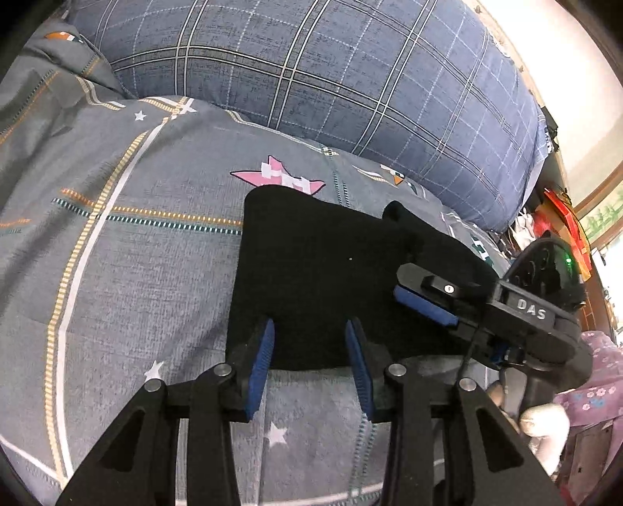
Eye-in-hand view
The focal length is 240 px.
Q1. how far between the spot at pixel <208, 345> and the pants @ <312, 280>
Use cm. No need to be exact. Number only.
A1. 8

Q2. What distance is the spot at pixel <396, 187> from the camera at? Use cm. No need to be exact. Number only.
A2. 37

Q3. Looking at this photo, would you say the spot at pixel <308, 190> is nearer to the camera than the pants @ <312, 280>?
A3. No.

Q4. I need the actual distance from the spot at pixel <304, 131> to the spot at pixel <285, 359>, not the on-screen one. Use cm. No need to be exact. Number only.
A4. 33

